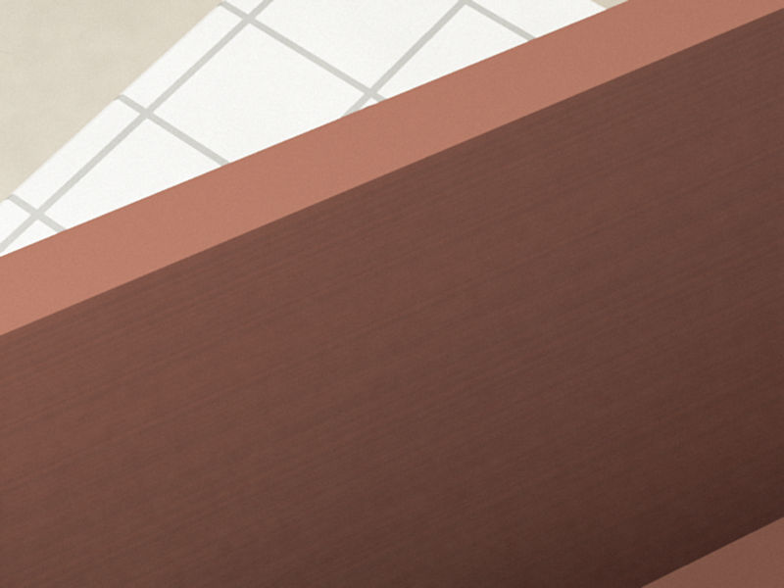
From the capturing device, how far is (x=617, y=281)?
1.377ft

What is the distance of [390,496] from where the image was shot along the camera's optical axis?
0.44 meters

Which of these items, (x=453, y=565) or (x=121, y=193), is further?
(x=121, y=193)

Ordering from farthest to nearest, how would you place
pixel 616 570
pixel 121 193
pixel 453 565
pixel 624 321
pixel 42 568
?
pixel 121 193 → pixel 616 570 → pixel 453 565 → pixel 624 321 → pixel 42 568

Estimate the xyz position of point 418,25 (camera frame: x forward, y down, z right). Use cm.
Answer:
(66.0, -8.1, 0.8)

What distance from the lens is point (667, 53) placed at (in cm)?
36.7

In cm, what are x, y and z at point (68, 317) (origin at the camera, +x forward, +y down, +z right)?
(33.8, 0.4, -5.0)

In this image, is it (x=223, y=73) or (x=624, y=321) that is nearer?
(x=624, y=321)

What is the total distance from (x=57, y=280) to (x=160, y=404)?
40mm

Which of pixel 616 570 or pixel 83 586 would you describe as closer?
pixel 83 586

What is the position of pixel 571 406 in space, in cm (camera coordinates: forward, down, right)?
(45.2, 2.3, 3.7)

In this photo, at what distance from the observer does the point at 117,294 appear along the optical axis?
1.116ft

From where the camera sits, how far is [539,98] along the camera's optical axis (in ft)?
1.18

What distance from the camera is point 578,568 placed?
52.2cm

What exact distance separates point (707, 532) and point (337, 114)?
174 millimetres

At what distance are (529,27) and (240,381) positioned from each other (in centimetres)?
30.5

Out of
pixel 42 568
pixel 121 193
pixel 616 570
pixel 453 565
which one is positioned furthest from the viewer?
pixel 121 193

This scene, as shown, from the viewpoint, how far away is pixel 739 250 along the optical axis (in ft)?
1.43

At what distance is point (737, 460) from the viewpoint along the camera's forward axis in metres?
0.52

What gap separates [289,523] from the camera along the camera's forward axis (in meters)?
0.43

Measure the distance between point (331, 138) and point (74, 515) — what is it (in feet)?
0.28

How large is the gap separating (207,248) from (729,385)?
0.578ft

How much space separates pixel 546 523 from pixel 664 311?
0.07 meters
